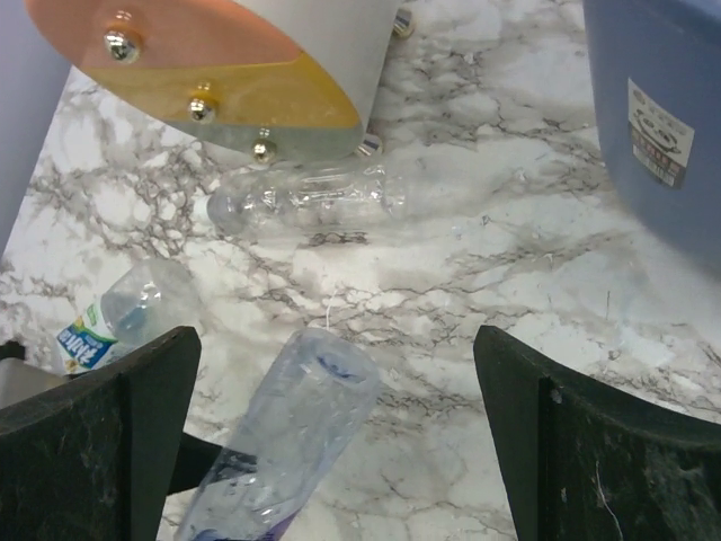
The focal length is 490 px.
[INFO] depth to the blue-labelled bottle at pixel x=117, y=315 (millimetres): 465
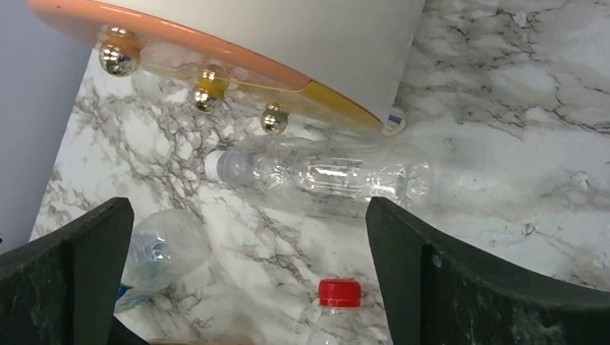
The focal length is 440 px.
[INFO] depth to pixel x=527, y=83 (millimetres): 322
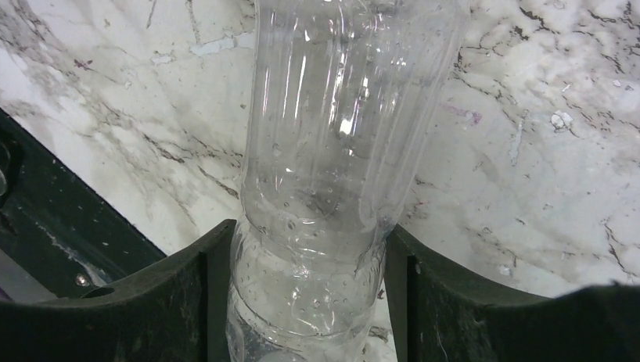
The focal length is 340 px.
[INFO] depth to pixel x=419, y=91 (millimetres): 143
